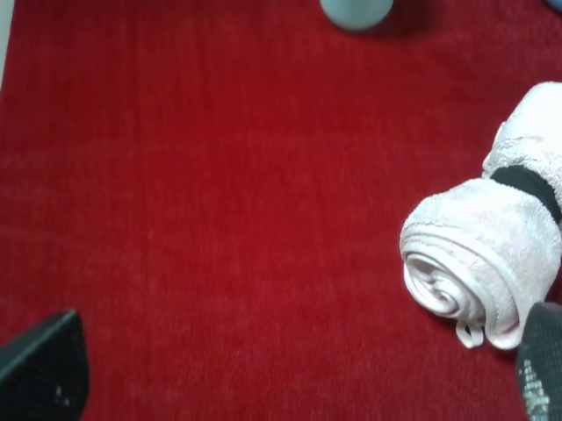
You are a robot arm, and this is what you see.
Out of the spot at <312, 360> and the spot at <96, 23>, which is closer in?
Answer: spot at <312, 360>
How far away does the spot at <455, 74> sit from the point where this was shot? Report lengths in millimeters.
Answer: 471
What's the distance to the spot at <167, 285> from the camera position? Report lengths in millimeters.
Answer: 400
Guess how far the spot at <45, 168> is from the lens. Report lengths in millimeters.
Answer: 448
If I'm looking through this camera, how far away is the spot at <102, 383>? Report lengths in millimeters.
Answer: 372
